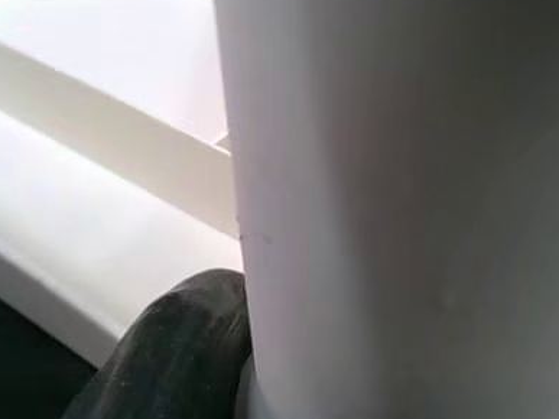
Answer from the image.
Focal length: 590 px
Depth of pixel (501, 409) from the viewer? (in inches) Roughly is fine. 2
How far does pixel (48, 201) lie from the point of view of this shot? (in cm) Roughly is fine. 20
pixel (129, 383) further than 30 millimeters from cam Yes
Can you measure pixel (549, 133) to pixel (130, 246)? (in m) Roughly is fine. 0.16
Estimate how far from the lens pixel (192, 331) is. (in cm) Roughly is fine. 7
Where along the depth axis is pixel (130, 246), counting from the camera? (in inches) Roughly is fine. 7
